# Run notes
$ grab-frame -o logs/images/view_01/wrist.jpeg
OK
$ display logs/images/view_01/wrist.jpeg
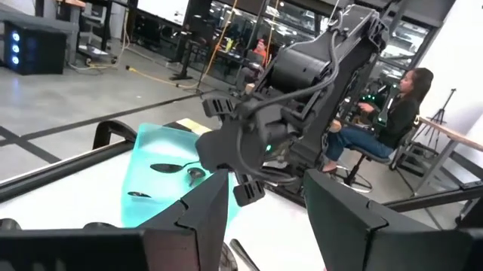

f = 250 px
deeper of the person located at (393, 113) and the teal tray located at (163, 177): The person.
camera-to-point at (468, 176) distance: 3.1 m.
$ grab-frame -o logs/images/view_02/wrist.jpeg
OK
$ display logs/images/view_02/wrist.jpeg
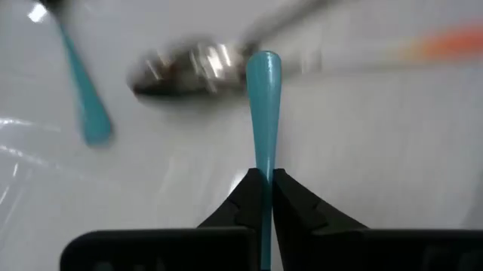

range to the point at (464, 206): 0.1 m.
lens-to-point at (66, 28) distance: 0.2 m.
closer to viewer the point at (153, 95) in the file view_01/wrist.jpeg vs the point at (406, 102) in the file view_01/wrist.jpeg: The point at (406, 102) in the file view_01/wrist.jpeg.
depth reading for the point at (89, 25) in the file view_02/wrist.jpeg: 0.2 m.
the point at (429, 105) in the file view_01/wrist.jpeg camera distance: 4.1 m.
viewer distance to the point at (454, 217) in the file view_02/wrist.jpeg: 0.1 m.
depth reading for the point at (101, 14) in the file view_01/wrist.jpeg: 3.6 m.
